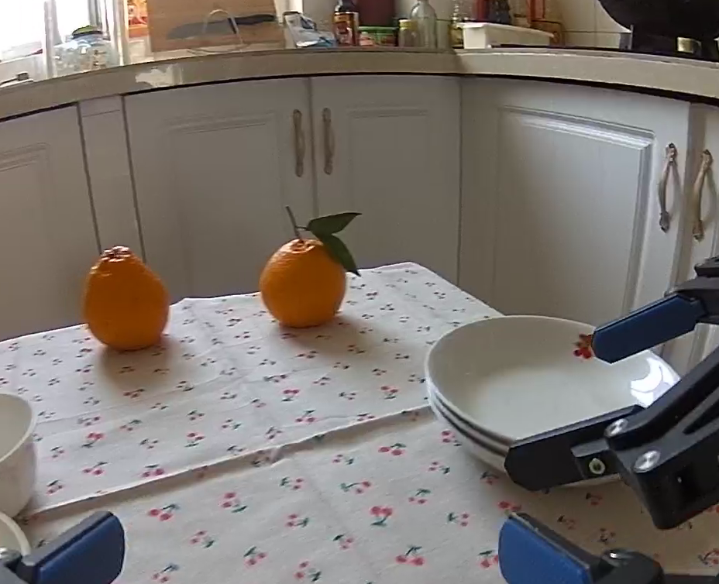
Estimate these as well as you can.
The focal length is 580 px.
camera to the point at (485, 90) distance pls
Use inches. 48.6in.
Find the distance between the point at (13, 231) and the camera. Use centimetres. 98.3cm.
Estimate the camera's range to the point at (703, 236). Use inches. 31.9in.
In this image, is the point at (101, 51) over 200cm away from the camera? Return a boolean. False
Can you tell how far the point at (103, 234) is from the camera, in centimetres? 107.6cm.
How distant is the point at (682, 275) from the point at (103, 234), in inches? 42.2in.
